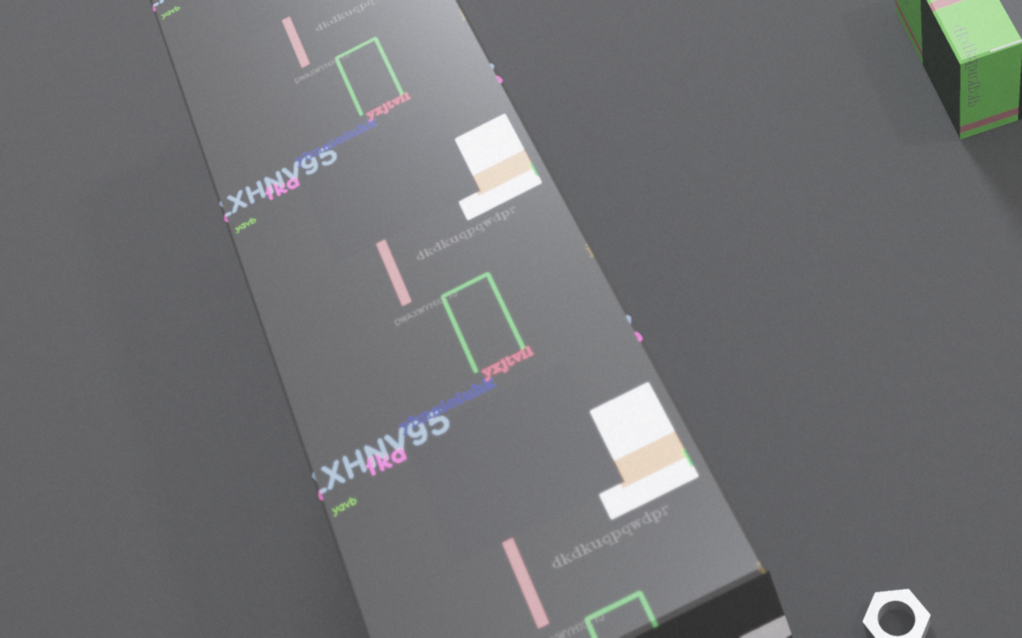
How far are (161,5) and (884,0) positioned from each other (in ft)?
0.96

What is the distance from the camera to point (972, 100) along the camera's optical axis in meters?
0.45

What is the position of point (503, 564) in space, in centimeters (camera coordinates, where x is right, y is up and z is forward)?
(-0.1, -4.1, 22.7)

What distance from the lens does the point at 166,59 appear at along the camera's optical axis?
599mm

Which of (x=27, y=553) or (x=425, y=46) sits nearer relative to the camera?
(x=425, y=46)

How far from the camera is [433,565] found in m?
0.23

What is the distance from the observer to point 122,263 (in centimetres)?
54.7

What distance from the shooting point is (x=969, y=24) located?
43.9cm

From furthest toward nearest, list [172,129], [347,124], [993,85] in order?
1. [172,129]
2. [993,85]
3. [347,124]

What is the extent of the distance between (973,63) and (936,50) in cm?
2.7

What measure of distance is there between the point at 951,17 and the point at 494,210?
24.3 centimetres

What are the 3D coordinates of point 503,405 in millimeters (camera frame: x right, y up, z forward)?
(-1, -15, 242)

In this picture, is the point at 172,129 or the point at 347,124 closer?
the point at 347,124

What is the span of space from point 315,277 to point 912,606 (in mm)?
213

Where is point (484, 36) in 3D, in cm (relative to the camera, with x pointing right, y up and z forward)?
(-1.1, 11.5, 55.3)

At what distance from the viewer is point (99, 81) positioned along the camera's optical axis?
60.4 cm

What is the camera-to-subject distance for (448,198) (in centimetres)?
26.8

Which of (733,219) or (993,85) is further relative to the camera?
(733,219)

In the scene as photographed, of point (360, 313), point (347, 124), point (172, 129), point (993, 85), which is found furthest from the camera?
point (172, 129)

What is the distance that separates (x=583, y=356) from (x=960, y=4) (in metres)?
0.27

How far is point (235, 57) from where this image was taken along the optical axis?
0.30 m

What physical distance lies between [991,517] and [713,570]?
0.709 feet

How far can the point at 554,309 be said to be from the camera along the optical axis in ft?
0.82
